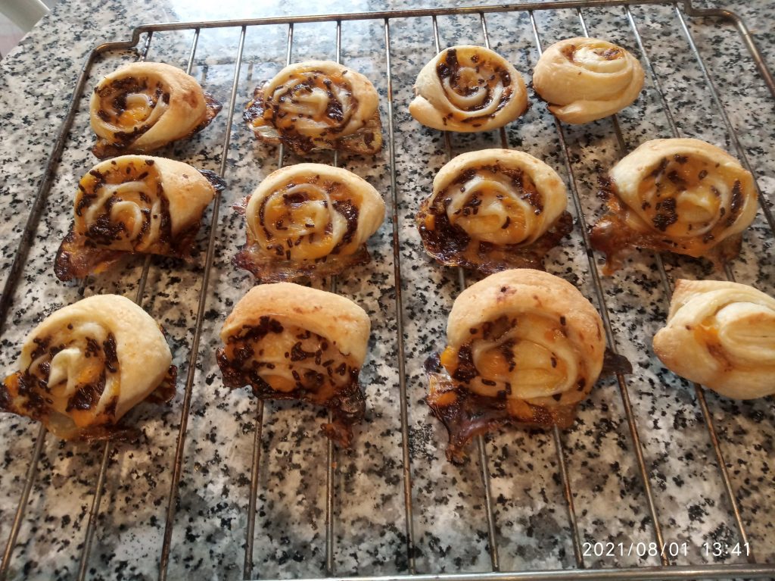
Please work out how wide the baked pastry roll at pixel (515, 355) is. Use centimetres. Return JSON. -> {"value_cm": 8.4}
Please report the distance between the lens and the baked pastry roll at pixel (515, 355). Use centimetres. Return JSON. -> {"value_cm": 40.5}
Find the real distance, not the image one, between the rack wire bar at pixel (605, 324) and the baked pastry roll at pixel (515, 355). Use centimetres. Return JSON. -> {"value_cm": 5.8}
